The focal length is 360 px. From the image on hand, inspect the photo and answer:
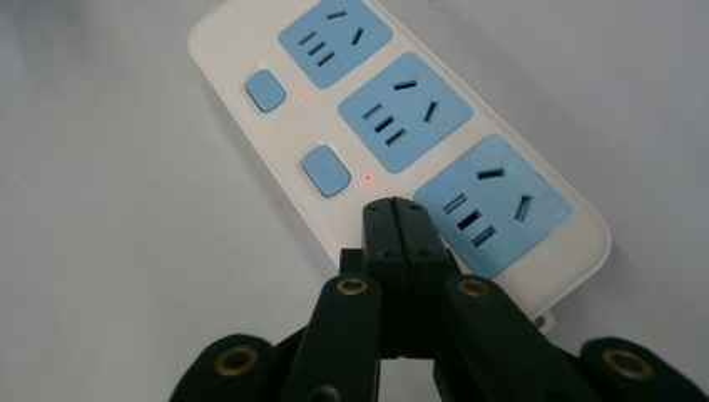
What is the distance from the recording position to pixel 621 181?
0.130 metres

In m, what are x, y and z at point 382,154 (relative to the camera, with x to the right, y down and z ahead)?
(0.009, -0.015, 0.120)

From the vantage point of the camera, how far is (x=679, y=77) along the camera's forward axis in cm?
13.5

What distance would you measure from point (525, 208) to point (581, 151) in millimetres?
50

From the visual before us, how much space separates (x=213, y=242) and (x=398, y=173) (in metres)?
0.089

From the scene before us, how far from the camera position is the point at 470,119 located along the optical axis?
11.7 centimetres

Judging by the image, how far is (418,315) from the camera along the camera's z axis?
2.93 inches

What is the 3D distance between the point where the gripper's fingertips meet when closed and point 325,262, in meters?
0.041

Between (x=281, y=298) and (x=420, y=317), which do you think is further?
(x=281, y=298)

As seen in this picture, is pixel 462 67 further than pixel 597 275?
Yes

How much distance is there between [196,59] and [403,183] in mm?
102

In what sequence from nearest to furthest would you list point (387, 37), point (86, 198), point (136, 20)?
point (387, 37) < point (86, 198) < point (136, 20)

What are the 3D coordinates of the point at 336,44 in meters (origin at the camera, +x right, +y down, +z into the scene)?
(-0.006, -0.058, 0.135)

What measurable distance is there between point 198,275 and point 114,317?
0.042 metres

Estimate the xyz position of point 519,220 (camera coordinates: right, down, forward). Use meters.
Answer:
(0.048, 0.006, 0.106)

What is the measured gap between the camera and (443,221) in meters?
0.110

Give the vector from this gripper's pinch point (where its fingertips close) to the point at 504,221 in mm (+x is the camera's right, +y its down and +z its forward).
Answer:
(35, 0, -6)

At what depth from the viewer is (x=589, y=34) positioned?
14.7cm

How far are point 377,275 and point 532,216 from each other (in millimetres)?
58

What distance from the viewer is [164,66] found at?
0.626ft

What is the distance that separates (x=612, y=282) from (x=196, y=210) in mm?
165

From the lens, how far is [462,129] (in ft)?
0.382

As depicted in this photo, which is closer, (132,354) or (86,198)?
(132,354)

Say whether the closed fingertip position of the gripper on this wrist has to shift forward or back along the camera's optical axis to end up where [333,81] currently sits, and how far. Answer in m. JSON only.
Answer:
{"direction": "forward", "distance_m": 0.019}

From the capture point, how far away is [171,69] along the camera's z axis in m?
0.189

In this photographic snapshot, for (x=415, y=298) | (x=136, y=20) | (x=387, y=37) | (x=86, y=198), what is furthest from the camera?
(x=136, y=20)

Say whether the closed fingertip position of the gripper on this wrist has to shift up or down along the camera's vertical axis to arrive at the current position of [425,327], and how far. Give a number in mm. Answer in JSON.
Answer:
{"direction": "down", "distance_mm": 20}
